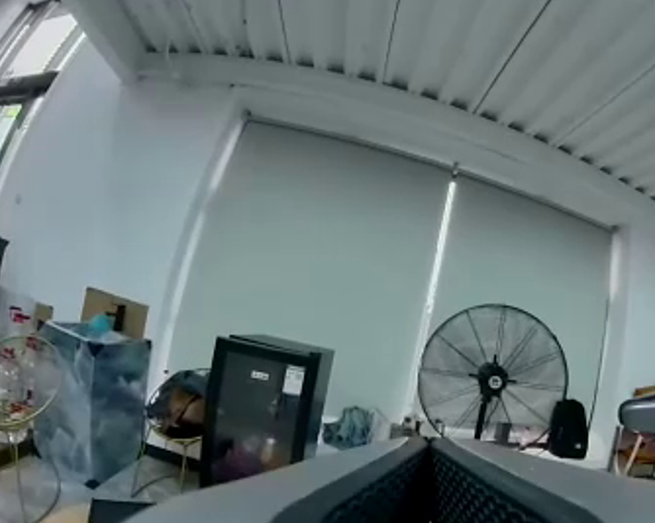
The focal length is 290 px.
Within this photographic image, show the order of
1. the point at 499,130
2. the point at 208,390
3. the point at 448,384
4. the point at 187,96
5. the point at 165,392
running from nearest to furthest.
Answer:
1. the point at 208,390
2. the point at 448,384
3. the point at 165,392
4. the point at 499,130
5. the point at 187,96

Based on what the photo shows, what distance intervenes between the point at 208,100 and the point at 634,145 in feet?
10.957

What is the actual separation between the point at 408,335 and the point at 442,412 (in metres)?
0.747

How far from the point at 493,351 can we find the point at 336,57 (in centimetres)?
223.3

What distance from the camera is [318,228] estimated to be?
2213 mm

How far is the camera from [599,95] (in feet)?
4.157

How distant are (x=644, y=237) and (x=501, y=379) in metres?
2.331

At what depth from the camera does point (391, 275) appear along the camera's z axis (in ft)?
6.899

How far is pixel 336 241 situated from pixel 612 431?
2.794 metres

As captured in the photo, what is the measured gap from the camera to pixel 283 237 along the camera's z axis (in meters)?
2.223

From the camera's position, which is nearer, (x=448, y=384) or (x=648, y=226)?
(x=448, y=384)

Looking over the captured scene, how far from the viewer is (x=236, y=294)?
2169 mm

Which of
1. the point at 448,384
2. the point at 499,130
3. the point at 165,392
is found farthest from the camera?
the point at 499,130

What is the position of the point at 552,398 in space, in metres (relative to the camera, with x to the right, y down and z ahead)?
(1.018, 0.659, 1.023)

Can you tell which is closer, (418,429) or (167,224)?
(418,429)

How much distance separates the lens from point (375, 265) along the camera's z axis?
2125 millimetres

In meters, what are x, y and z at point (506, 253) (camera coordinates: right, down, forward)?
(1.392, -0.087, 2.042)

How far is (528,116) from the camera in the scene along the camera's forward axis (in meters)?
1.769

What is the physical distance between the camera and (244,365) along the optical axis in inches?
42.97

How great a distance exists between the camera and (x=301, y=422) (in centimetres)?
104.7

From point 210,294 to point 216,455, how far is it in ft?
4.264

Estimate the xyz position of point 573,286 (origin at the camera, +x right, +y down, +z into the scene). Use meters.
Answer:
(2.060, 0.186, 1.925)

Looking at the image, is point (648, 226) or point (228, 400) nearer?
point (228, 400)
